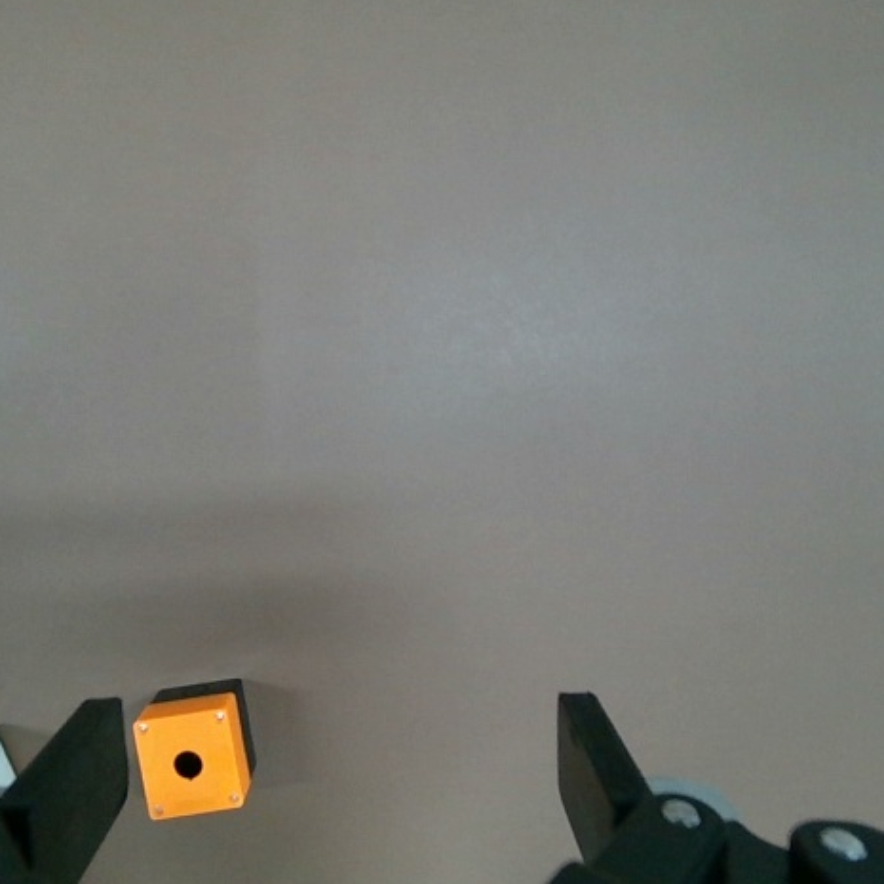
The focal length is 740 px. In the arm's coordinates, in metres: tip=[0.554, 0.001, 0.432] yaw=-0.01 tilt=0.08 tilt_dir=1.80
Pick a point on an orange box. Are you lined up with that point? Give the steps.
Orange box: pixel (192, 730)
Going straight down, the gripper lands at: (382, 490)
Offset right in the picture ≈ -0.142 m
Offset up in the picture ≈ -0.171 m
Picture right, in the arm's axes = (cos(yaw), sin(yaw)) = (cos(-0.01), sin(-0.01)) = (1.000, -0.010)
Picture up, in the arm's axes = (-sin(yaw), cos(yaw)) = (0.010, 1.000)
Move = offset right · picture right + offset up · picture up = -0.142 · (1.000, -0.010) + (-0.171) · (0.010, 1.000) = (-0.144, -0.170) m
New position = tip + move = (0.554, 0.001) + (-0.144, -0.170) = (0.410, -0.169) m
Distance to move = √((-0.144)² + (-0.170)²) = 0.223 m
Lined up (within 0.02 m)? 0.223 ≥ 0.02, so no
